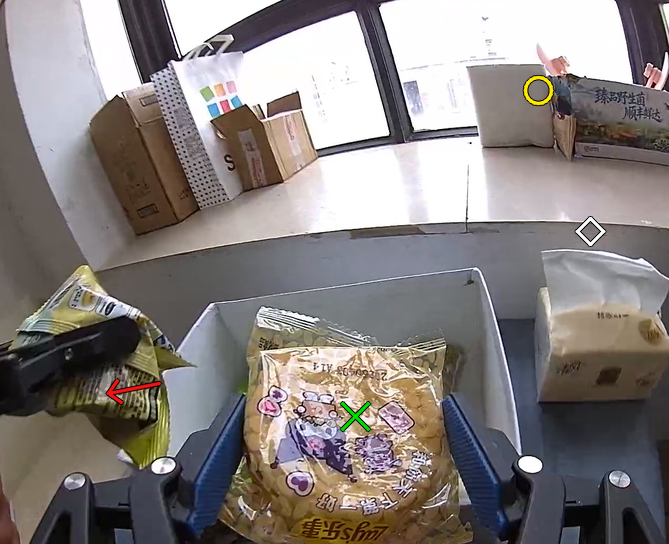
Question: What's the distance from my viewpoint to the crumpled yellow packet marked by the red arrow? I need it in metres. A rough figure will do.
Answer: About 0.12m from the camera.

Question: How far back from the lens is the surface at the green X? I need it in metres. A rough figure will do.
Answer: Close to 0.10m.

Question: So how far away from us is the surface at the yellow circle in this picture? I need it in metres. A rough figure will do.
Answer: 0.49m from the camera.

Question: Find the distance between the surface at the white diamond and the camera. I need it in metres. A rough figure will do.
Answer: About 0.28m.

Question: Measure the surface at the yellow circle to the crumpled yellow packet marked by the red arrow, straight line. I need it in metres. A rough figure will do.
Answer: approx 0.75m

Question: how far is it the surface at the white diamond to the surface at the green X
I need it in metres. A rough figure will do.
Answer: It's about 0.34m.

